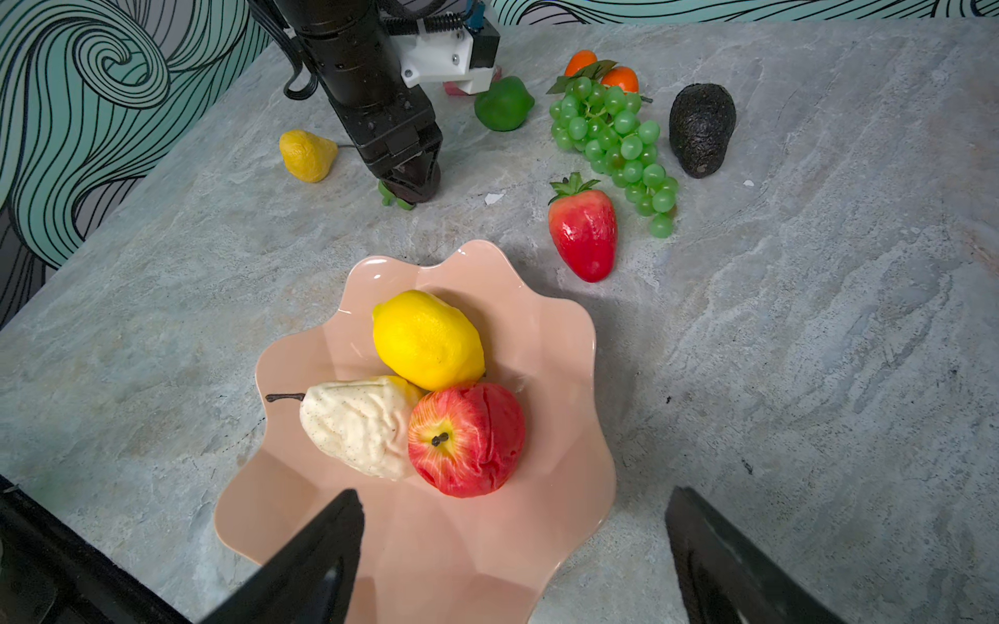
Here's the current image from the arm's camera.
If the pebbly dark avocado were slid straight up to the top edge of the photo, would it still be in the right half?
=> yes
Were the photo reflected across its vertical midline, where would the pebbly dark avocado end up, right or left?
=> left
